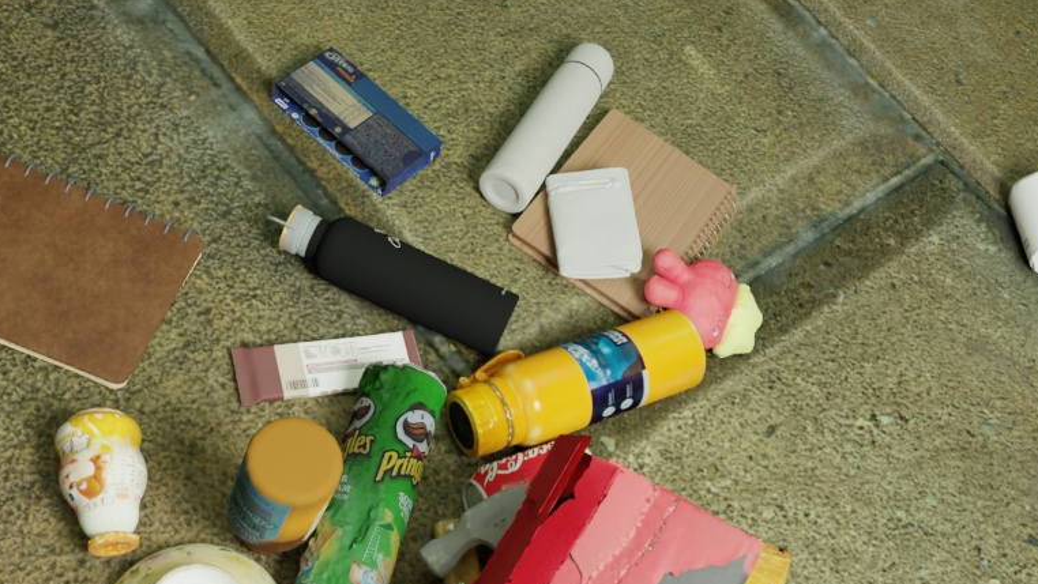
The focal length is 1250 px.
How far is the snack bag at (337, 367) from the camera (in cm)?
107.2
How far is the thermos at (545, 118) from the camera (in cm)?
125.6
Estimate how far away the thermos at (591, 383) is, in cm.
110.6
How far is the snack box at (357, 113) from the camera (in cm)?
120.1
